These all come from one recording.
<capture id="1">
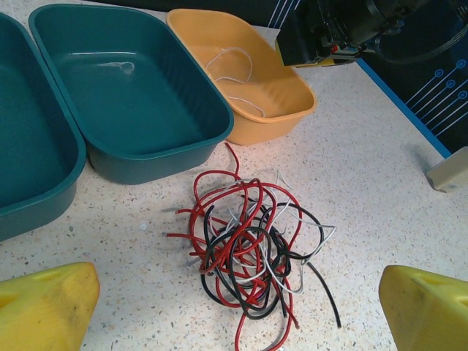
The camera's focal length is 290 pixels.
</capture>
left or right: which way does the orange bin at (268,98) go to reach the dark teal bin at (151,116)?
Left.
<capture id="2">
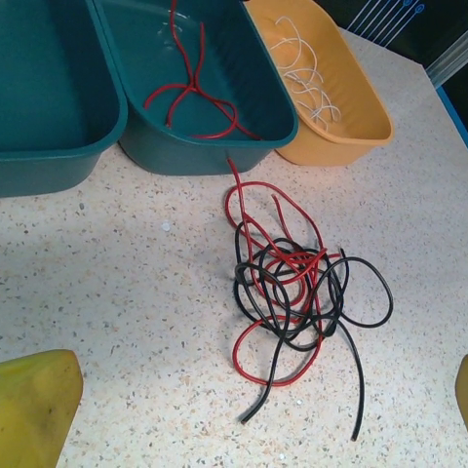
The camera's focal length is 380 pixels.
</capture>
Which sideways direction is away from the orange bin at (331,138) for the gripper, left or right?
Left.
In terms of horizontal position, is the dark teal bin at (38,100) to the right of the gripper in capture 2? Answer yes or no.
No.
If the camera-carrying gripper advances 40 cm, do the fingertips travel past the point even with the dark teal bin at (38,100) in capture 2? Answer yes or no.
Yes.
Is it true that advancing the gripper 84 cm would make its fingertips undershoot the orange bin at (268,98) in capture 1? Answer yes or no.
No.
